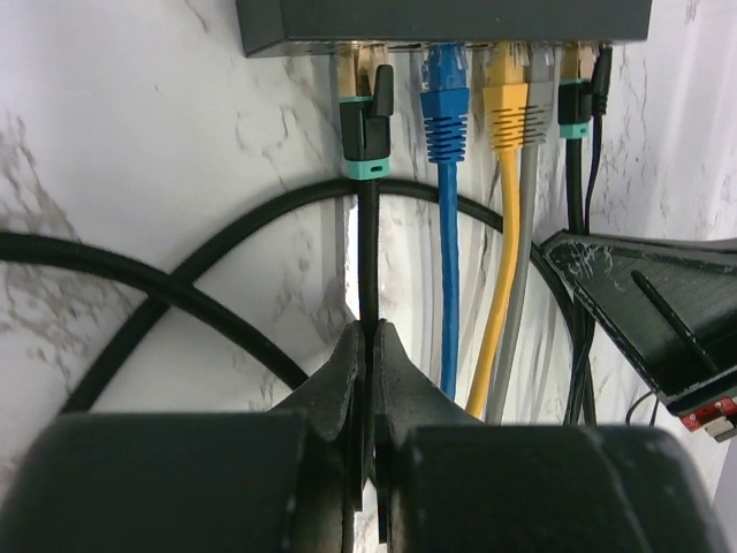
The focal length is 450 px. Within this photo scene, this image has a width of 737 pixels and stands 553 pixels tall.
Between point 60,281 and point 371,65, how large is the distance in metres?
0.092

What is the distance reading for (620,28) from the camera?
6.22 inches

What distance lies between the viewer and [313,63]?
0.408 ft

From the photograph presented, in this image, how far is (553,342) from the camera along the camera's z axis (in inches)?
9.35

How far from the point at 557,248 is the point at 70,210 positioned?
17.8cm

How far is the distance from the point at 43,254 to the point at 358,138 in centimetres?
7.9

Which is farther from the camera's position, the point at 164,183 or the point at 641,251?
the point at 641,251

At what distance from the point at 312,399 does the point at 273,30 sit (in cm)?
7.7

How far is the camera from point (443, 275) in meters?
0.160

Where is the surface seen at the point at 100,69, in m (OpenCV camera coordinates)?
(-0.059, -0.045, 0.096)

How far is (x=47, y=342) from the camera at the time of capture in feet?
0.335

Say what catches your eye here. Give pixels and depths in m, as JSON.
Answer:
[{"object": "blue plug", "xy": [443, 97], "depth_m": 0.134}]

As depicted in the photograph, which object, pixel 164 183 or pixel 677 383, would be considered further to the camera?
pixel 677 383

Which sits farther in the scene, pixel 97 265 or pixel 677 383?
pixel 677 383

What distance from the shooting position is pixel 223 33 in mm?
109

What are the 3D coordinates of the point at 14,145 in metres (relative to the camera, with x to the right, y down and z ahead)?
(-0.073, -0.027, 0.091)

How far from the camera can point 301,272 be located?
0.137m

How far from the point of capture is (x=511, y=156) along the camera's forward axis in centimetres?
16.0
